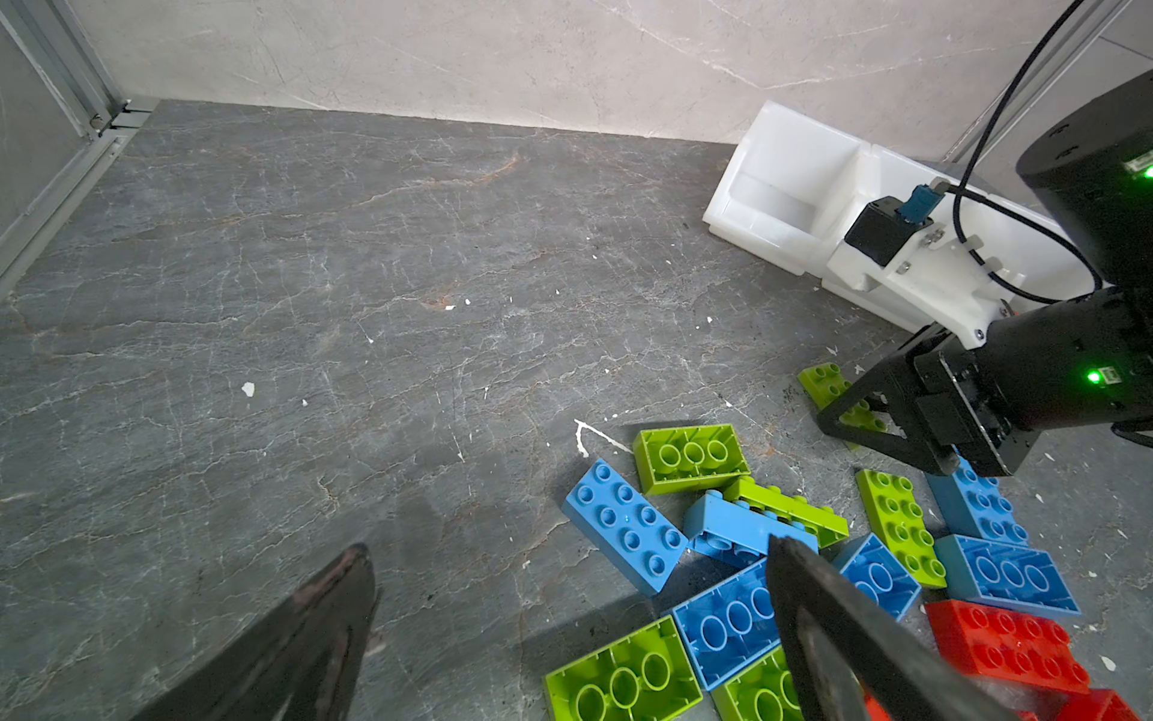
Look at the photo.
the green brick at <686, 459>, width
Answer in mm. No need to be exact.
38 mm
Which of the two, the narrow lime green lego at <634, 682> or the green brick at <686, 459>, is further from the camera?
The green brick
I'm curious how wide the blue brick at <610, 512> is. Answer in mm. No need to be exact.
34 mm
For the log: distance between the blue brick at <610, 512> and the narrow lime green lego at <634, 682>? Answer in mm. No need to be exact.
68 mm
